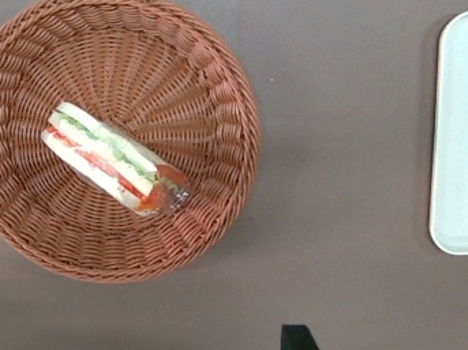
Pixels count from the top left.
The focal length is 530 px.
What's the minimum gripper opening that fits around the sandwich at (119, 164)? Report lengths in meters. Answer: 0.051 meters
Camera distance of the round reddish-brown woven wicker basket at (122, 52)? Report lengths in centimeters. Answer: 54.1 centimeters
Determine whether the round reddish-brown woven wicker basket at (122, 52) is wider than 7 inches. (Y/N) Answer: Y
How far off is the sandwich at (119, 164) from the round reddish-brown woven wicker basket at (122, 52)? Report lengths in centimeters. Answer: 13.3 centimeters
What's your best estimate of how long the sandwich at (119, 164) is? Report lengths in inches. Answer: 5.9 inches
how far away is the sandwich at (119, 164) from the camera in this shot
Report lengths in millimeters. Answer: 467 millimeters
